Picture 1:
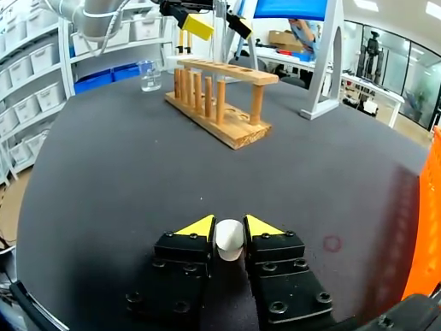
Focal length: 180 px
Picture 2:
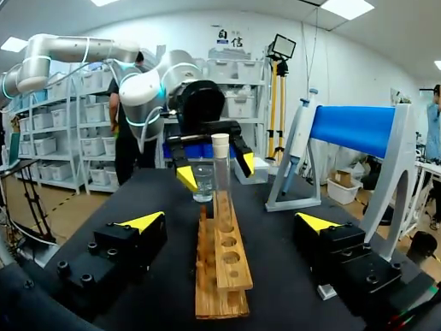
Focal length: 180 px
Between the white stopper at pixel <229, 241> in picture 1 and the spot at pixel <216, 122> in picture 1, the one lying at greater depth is the spot at pixel <216, 122> in picture 1.
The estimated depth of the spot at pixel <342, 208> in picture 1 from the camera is 140 mm.
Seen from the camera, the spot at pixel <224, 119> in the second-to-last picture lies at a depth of 253 mm.
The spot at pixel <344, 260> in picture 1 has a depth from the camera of 101 mm.
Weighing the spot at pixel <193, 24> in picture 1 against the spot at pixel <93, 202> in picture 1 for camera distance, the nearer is the spot at pixel <93, 202> in picture 1.
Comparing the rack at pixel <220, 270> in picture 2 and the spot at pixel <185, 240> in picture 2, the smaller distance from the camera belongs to the rack at pixel <220, 270> in picture 2.
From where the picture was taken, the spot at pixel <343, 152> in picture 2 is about 2544 mm away.
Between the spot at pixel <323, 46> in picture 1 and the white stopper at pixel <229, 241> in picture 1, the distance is 335 mm.
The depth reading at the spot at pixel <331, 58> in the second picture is 2191 mm.
